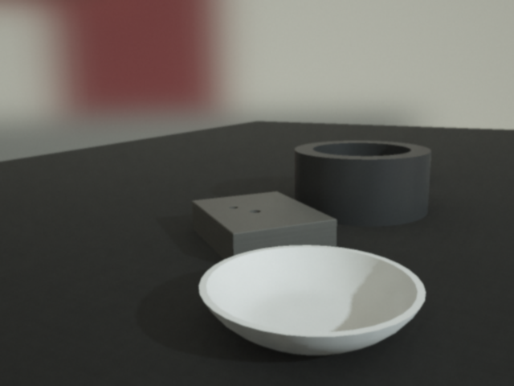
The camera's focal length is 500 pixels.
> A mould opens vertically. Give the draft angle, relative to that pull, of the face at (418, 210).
0°
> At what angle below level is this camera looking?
13°
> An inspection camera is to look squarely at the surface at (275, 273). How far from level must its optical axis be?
47°
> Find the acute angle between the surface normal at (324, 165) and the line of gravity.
90°
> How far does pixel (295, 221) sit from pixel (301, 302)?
76 mm
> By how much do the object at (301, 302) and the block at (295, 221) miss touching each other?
29 mm
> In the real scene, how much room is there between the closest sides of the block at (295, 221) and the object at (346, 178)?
20 mm
